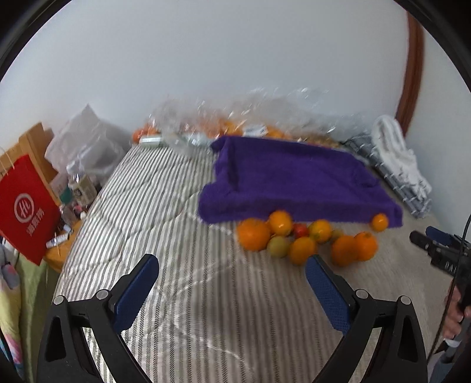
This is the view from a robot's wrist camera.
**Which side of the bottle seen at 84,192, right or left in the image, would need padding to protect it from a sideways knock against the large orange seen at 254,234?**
right

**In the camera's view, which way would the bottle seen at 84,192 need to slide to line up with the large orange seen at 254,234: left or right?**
right

